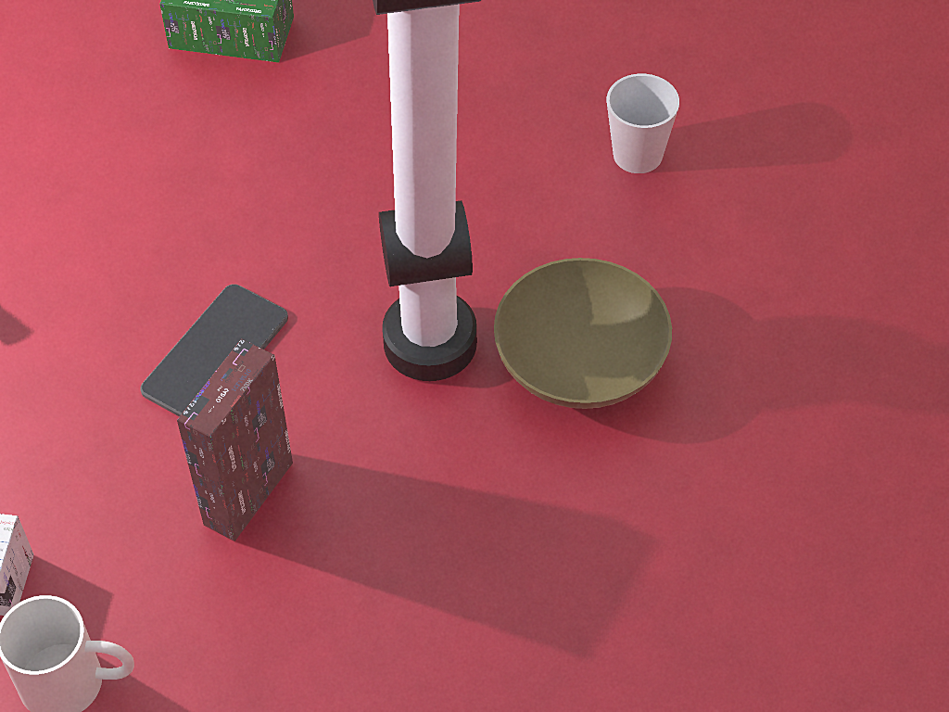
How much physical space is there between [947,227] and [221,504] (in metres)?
0.804

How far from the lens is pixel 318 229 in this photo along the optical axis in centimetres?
196.7

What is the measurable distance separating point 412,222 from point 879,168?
596mm

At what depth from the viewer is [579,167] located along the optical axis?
6.599 feet

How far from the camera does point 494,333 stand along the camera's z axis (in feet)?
5.999

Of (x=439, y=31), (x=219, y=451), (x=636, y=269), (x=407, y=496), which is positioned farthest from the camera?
(x=636, y=269)

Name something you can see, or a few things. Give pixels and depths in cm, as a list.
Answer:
- cup [640, 120]: 201.5 cm
- phone [212, 345]: 187.4 cm

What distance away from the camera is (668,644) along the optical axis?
1693 millimetres

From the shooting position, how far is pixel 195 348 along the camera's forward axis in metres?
1.873

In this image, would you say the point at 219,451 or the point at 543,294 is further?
the point at 543,294

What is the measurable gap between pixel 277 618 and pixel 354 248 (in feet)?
1.394

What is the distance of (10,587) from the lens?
169.3 cm

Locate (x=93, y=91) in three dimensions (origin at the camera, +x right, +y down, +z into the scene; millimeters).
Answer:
(-417, -290, 2080)

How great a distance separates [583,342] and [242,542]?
0.391 m

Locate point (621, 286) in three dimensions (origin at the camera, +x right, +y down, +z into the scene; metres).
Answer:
(0.145, -0.069, 1.883)

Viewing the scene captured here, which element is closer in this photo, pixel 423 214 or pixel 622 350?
pixel 423 214

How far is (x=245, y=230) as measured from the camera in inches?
77.44

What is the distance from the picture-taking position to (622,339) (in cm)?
187.7
